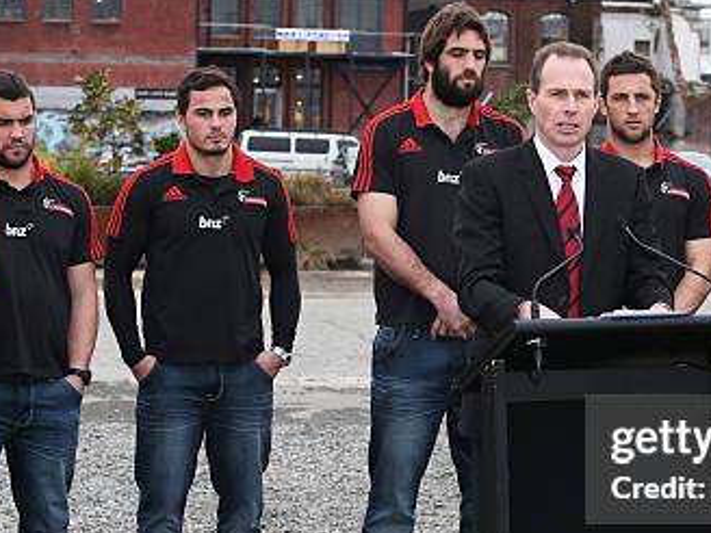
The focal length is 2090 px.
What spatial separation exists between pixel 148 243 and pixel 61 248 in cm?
33

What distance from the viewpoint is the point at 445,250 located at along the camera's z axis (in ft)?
23.9

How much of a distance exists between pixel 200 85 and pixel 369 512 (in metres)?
1.64

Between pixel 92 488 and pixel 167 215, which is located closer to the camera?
pixel 167 215

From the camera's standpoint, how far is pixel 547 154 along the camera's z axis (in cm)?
615

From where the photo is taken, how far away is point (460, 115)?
24.3ft

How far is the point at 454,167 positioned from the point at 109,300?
4.52 feet

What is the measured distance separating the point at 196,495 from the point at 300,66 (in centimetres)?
6583

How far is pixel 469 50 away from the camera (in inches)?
287

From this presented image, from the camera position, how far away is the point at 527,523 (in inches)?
199

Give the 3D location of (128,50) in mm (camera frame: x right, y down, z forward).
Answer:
(-7974, -7602, 74482)

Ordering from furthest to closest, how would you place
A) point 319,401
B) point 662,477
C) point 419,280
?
1. point 319,401
2. point 419,280
3. point 662,477

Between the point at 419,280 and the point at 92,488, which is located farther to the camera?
the point at 92,488

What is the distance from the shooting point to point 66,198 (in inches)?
293

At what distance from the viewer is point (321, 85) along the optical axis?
77.2 meters

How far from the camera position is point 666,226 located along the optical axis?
7613mm

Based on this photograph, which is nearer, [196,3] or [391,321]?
[391,321]

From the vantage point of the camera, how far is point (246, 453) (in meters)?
7.55

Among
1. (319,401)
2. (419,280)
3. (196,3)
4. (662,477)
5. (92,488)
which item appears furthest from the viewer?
(196,3)

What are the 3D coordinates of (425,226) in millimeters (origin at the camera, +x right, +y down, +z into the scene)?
(246, -140, 7307)

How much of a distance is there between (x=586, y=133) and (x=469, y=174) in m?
0.37

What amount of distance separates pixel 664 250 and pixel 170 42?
68090 millimetres

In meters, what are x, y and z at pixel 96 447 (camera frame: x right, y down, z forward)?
(-1.68, 1.18, 13.65)
